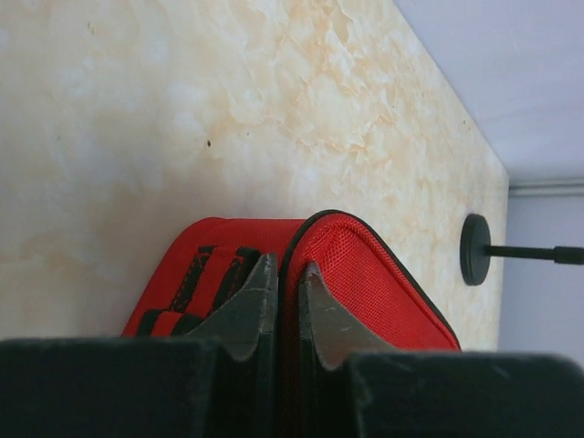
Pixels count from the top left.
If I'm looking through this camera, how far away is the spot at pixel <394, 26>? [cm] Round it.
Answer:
40
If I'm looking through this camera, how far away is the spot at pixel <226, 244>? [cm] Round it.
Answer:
17
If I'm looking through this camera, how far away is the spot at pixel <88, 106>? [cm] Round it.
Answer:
17
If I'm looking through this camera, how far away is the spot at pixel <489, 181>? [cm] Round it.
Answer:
69
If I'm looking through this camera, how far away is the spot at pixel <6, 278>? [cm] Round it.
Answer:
15
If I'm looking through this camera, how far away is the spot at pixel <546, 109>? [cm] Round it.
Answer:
56
